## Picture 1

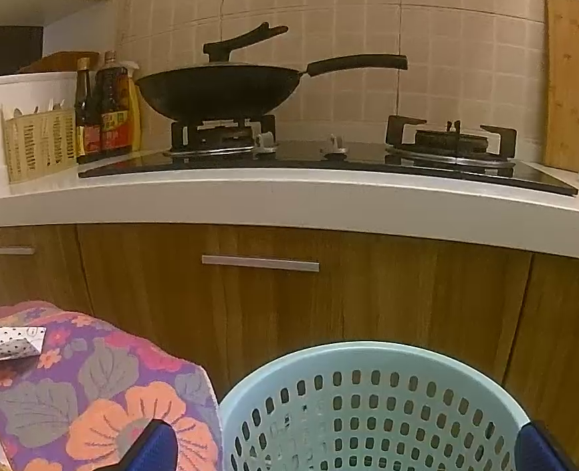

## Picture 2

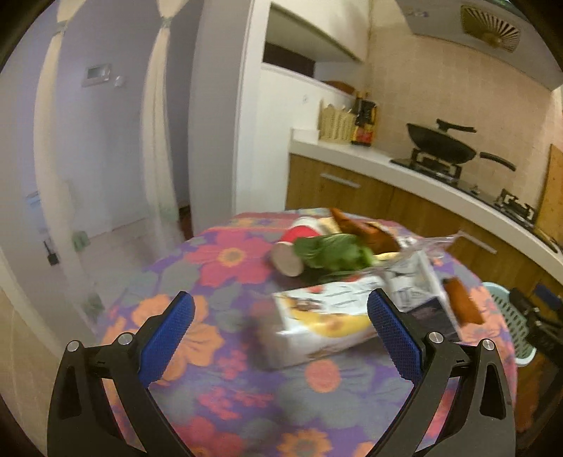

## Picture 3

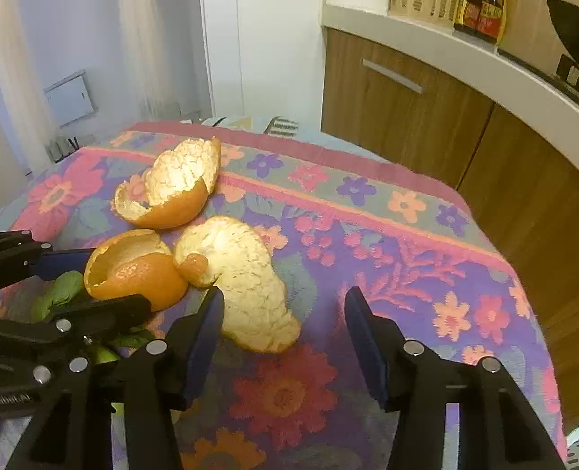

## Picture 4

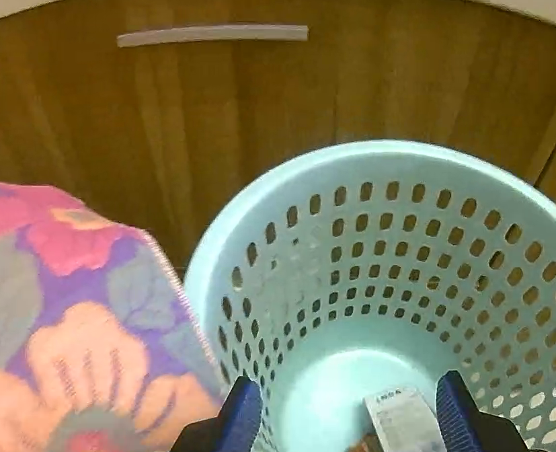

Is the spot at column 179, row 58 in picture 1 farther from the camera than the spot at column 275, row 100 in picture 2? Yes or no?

Yes

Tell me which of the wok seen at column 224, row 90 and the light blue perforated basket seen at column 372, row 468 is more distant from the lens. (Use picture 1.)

The wok

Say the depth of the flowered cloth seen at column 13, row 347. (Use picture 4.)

12.5 cm

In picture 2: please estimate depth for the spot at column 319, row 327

15.4 cm

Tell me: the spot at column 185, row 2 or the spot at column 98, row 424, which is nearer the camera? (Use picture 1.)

The spot at column 98, row 424

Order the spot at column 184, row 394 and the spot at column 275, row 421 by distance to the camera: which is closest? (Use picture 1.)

The spot at column 184, row 394

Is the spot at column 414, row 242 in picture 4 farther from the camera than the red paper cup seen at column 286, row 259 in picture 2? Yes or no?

Yes

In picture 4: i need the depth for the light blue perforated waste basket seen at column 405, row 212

31.4 cm

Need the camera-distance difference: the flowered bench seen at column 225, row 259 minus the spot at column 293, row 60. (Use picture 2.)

-63.8 cm

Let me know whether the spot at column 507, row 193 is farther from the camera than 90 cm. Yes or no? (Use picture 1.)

No

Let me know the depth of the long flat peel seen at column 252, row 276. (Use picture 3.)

13.2 cm

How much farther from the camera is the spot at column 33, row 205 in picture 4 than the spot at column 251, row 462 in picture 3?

10.0 cm

